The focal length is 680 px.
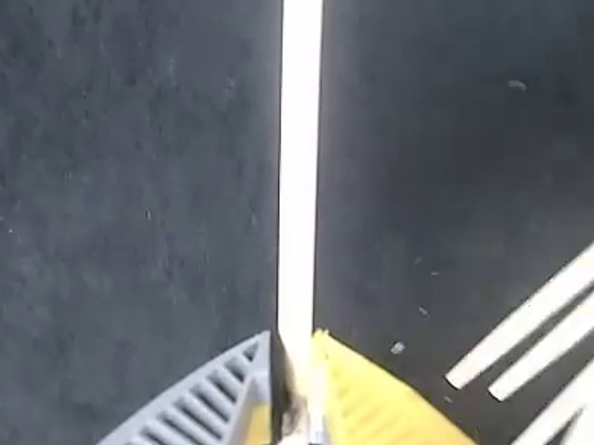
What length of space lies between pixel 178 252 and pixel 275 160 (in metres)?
0.04

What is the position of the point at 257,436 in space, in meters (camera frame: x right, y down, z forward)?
(-0.007, 0.036, 0.115)

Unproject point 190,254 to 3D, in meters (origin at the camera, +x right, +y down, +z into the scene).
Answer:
(-0.030, 0.009, 0.197)

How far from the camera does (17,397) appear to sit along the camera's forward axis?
0.21 metres

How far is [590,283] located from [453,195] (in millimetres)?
48

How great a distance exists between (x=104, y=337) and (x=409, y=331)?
0.299ft

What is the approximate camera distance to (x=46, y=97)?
0.18m

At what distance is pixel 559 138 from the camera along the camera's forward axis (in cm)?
18.1

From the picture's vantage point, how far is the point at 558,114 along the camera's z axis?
17.9cm

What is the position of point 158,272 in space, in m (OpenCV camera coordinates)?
(-0.040, 0.014, 0.199)

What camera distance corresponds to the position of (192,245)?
0.644 ft

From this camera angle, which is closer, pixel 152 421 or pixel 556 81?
pixel 152 421

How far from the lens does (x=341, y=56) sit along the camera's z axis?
0.582 feet

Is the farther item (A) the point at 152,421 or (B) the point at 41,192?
(B) the point at 41,192

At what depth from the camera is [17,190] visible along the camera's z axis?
0.635ft

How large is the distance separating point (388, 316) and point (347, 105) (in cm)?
6.3

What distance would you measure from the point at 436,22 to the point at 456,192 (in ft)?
0.15

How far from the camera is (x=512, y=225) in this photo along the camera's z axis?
0.19m

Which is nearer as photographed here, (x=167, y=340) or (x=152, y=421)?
(x=152, y=421)

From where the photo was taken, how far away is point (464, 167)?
0.606 feet

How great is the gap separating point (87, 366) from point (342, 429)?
12.5 cm
